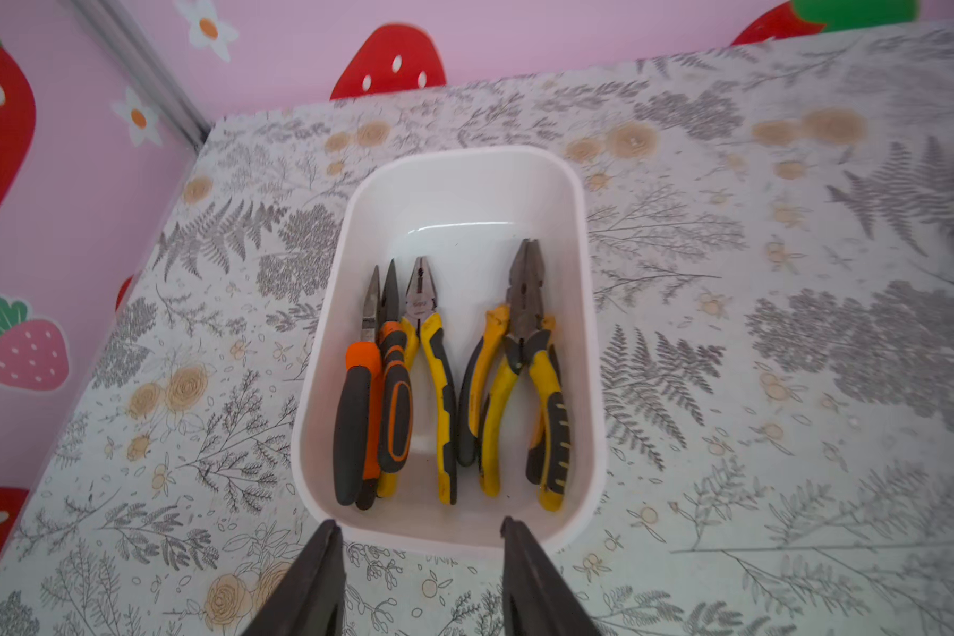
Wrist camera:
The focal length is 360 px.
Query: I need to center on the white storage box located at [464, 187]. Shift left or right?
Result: right
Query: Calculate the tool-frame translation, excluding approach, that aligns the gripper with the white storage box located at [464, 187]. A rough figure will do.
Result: 3 cm right, 5 cm up
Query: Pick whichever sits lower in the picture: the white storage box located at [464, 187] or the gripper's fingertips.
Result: the gripper's fingertips
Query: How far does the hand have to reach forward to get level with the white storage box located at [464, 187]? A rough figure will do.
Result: 23 cm
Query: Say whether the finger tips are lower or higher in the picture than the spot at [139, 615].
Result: higher
